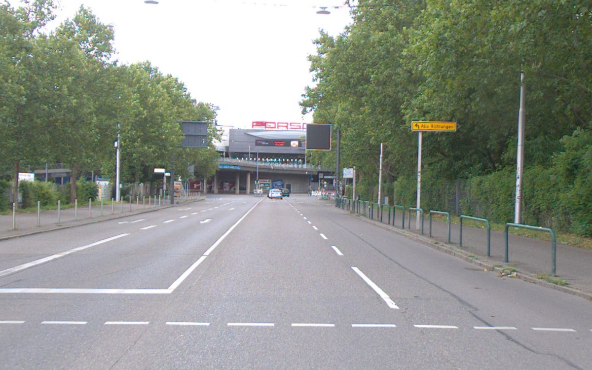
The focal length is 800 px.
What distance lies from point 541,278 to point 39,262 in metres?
10.0

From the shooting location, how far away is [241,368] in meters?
6.88

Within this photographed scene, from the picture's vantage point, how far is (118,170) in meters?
69.3

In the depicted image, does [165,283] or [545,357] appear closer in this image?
[545,357]

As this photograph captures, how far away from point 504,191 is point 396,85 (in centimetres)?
1251

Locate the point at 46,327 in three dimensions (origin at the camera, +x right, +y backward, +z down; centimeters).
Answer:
(-271, -869, 148)

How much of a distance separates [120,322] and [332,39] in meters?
41.5

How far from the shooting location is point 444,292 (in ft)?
40.7

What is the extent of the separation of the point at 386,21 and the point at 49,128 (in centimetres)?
1930

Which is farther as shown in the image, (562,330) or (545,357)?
(562,330)

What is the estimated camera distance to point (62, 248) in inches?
798

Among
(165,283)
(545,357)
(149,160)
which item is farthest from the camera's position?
(149,160)

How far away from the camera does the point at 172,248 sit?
2027 centimetres

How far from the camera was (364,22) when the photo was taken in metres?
48.0

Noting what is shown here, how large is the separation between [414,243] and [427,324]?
15.4 meters

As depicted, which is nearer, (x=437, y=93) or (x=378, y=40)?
(x=437, y=93)

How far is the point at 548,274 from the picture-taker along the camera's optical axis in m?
14.6

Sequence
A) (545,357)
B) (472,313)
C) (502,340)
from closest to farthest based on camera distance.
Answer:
(545,357) < (502,340) < (472,313)

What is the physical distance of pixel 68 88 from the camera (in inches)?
1602

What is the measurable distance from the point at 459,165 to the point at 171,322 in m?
34.0

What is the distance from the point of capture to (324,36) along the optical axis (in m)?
49.1

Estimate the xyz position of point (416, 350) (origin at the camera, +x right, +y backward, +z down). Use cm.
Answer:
(118, -779, 154)

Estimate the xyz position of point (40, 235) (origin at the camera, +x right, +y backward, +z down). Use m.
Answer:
(-8.51, -26.61, 1.59)
